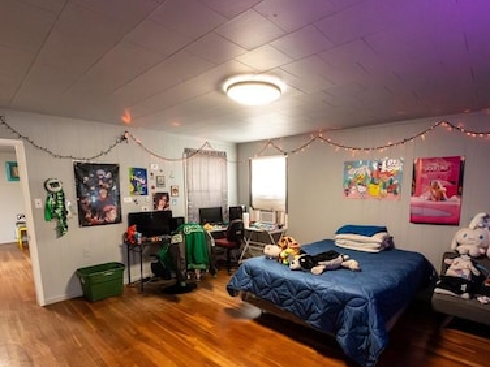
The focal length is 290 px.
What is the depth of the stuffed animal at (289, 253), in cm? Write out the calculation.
Edge pixels: (290, 237), (290, 264)
Physical size ≈ 29.5 cm
Size in pixels = 264 - 237 = 27 px
Distance = focal length * physical size / size in pixels = 290 * 29.5 / 27 = 316.9 cm
